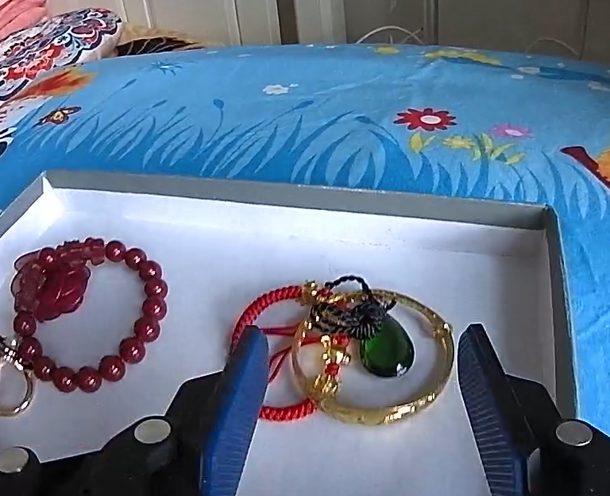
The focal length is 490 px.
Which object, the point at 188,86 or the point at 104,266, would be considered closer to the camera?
the point at 104,266

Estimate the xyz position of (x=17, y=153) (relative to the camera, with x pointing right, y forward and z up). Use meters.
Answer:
(-0.256, 0.372, 0.077)

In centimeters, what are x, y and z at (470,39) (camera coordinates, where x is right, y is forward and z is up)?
(25.5, 68.7, 32.7)

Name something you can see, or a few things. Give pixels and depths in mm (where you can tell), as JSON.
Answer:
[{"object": "red cord", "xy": [256, 323]}, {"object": "gold bangle", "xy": [407, 402]}, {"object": "green teardrop pendant", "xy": [385, 348], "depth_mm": 178}]

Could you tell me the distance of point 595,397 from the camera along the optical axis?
0.159m

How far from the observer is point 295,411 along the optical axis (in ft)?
0.566

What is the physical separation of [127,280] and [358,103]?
21.1 centimetres

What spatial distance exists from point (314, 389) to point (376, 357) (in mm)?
26

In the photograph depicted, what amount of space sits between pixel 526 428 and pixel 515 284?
0.439ft

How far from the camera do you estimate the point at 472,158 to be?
0.922 feet

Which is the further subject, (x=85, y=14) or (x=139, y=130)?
(x=85, y=14)

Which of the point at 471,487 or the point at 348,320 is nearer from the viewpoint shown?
the point at 471,487

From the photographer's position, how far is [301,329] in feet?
0.628

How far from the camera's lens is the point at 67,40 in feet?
2.206

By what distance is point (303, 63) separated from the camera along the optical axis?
1.340 feet

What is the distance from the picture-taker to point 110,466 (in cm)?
7.1

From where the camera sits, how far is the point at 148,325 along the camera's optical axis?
20.6 centimetres

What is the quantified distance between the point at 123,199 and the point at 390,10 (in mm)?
628
